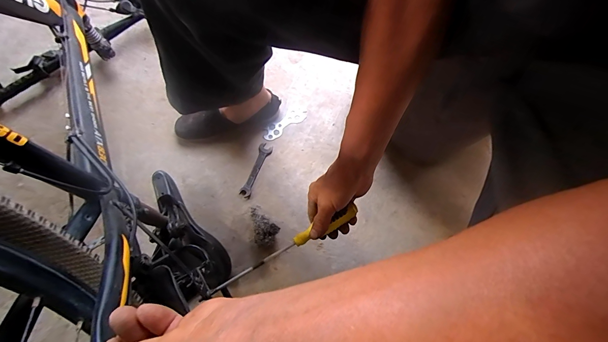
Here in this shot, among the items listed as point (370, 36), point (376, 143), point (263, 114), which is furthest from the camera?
point (263, 114)

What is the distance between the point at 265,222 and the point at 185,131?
295 mm

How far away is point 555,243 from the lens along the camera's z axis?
9.5cm

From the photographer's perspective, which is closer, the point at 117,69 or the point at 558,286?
the point at 558,286

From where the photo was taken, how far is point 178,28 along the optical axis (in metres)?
0.341

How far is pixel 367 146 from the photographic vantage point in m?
0.374

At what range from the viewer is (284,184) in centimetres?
66.3

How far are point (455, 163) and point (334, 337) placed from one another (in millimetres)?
668

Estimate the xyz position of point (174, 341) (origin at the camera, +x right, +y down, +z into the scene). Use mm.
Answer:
(-52, 69, 119)

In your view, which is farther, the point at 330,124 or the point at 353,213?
the point at 330,124

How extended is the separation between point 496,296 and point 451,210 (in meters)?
0.588

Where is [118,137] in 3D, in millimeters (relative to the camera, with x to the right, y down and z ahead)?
(-450, -81, 711)

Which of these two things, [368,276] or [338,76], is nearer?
[368,276]

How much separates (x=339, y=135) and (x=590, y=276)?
2.076ft

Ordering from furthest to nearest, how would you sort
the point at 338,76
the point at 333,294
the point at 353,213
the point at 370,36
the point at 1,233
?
1. the point at 338,76
2. the point at 353,213
3. the point at 370,36
4. the point at 1,233
5. the point at 333,294

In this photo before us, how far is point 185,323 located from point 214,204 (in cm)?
53.4

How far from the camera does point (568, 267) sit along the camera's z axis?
3.49 inches

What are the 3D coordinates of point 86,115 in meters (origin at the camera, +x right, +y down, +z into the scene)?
(-0.332, -0.085, 0.448)

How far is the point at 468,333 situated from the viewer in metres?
0.088

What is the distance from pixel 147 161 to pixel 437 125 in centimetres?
62.7

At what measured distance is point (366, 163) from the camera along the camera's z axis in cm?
38.6

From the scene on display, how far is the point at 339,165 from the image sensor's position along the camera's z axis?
0.392 metres

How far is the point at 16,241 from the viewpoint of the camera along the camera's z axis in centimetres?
23.1
